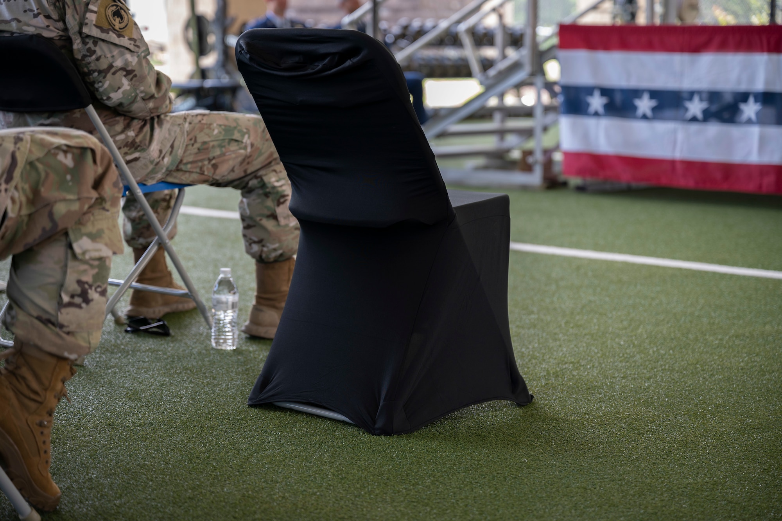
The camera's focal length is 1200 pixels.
the plastic water bottle near [224, 311] distance to camera (meters): 3.13
line length the black chair cover near [377, 245] to the plastic water bottle near [224, 311] (meters): 0.81
depth at the black chair cover near [377, 245] (meters): 2.45
the black chair back near [342, 127] distance to camera (meters): 2.38
depth gap the blue chair seat near [155, 187] vs the point at [371, 298] (meters): 0.45
the white metal chair leg near [147, 211] depth (from camera) (meters): 2.82
